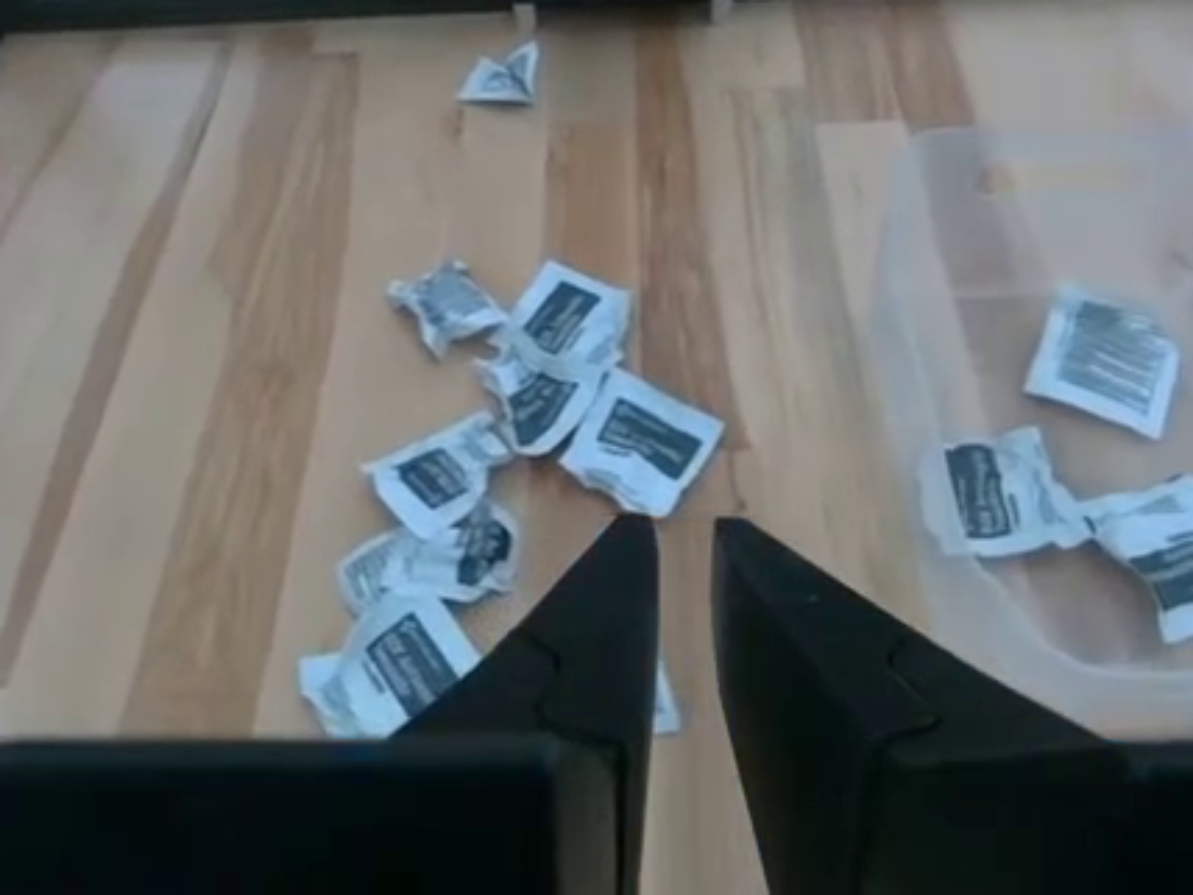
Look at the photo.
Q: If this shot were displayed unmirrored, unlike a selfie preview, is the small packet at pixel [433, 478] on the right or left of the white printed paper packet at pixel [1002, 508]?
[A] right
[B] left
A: B
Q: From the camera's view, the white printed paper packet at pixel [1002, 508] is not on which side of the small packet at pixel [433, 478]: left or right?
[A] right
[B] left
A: B
